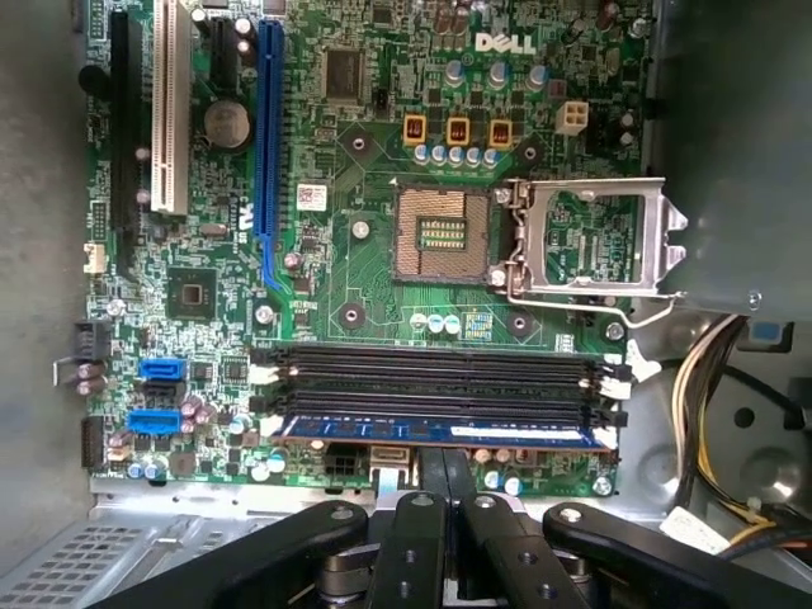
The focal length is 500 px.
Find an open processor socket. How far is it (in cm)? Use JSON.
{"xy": [444, 234], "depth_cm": 22.2}
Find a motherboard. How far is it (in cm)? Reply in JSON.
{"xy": [369, 292], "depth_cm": 22.5}
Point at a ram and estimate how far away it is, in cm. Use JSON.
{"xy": [444, 433], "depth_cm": 20.7}
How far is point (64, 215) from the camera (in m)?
0.211
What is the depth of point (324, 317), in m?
0.226
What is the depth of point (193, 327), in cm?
22.6
